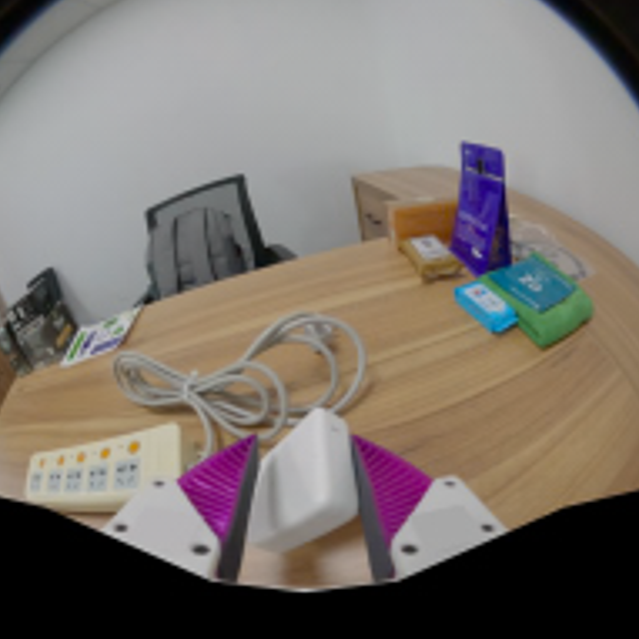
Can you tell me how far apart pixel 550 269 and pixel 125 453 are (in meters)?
0.566

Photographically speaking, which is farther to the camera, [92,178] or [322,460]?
[92,178]

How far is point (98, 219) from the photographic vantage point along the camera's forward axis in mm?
1264

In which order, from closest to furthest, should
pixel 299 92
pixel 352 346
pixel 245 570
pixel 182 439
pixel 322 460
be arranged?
1. pixel 322 460
2. pixel 245 570
3. pixel 182 439
4. pixel 352 346
5. pixel 299 92

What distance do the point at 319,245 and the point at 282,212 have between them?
0.974ft

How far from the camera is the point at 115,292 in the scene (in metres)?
1.519

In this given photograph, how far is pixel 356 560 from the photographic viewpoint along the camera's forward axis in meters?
0.147

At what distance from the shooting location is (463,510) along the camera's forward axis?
7.3 centimetres

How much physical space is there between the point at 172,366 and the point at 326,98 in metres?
1.553

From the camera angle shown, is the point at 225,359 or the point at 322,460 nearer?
the point at 322,460

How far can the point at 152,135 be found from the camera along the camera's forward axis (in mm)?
1125

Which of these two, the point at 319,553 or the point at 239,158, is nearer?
the point at 319,553

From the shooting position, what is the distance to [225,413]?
255 mm

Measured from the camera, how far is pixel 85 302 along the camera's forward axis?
1484 millimetres

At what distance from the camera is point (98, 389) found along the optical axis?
33.9 cm

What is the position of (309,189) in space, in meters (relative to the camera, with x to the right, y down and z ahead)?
(-0.049, -0.720, 1.504)

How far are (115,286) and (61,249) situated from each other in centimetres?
49.6

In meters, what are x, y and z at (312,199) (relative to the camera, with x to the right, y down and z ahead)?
(-0.032, -0.672, 1.538)

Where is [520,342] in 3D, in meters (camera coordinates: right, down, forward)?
(0.229, 0.025, 0.274)

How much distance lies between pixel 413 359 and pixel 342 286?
18.3 centimetres

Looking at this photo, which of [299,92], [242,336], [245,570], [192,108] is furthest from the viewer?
[299,92]

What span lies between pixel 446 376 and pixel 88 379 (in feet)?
1.696

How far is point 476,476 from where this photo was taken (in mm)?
178
